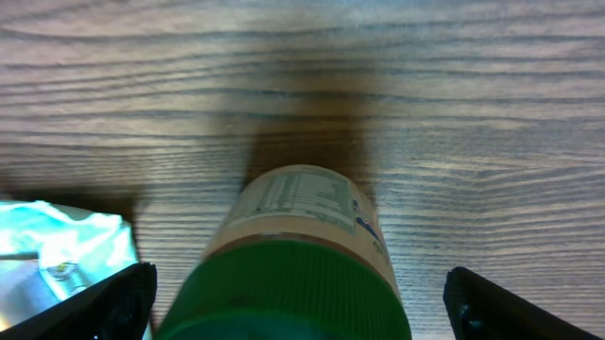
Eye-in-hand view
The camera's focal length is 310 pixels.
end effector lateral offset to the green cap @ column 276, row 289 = left 4 mm
